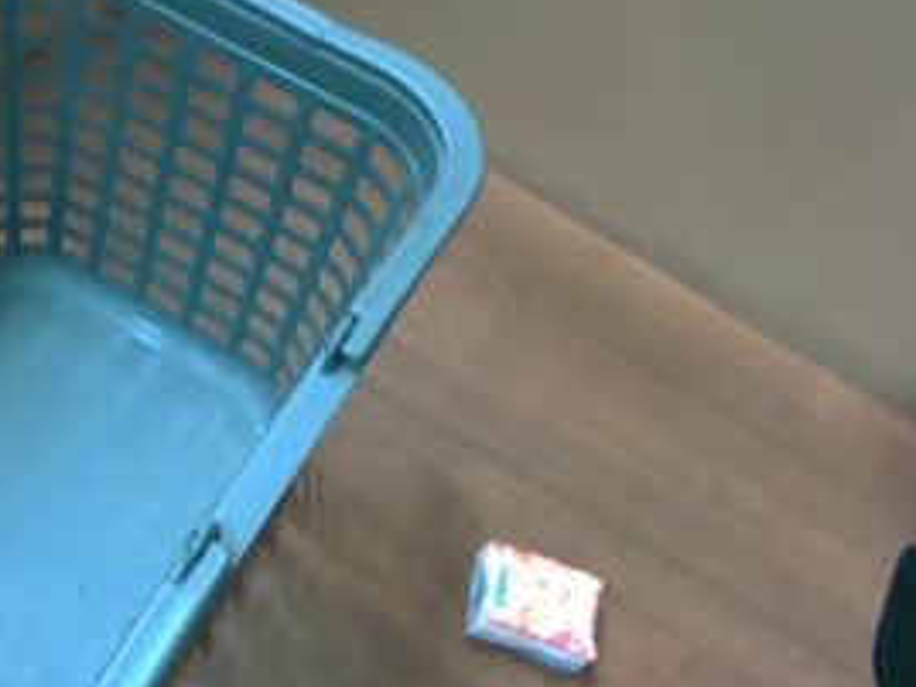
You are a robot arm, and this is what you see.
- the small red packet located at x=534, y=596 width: 7.1 centimetres
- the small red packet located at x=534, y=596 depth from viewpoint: 63.3 centimetres
